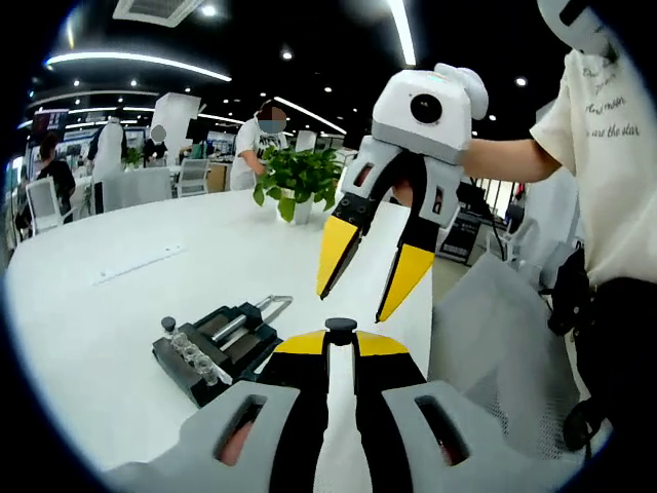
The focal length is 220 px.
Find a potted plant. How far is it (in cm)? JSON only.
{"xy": [302, 179], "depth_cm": 74.6}
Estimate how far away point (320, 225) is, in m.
0.875
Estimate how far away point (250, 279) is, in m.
0.415
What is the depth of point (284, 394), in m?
0.055
